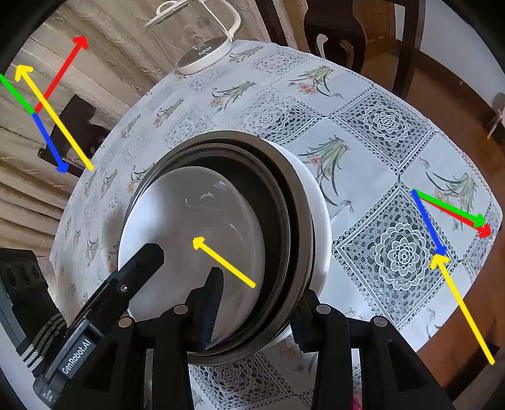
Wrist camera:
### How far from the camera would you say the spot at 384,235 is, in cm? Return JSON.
{"estimate_cm": 14.1}

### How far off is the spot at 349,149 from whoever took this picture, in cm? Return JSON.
{"estimate_cm": 17.0}

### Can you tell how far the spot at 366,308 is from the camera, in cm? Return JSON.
{"estimate_cm": 13.1}

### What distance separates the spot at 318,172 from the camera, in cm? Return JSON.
{"estimate_cm": 17.5}

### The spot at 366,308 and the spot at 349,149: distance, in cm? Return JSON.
{"estimate_cm": 15.1}

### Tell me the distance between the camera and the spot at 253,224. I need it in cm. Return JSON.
{"estimate_cm": 10.8}

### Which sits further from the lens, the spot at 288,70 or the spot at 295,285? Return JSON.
{"estimate": "spot at 288,70"}

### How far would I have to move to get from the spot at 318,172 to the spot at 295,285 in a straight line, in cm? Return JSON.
{"estimate_cm": 12.3}

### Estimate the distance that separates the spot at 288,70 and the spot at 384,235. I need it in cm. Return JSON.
{"estimate_cm": 27.2}

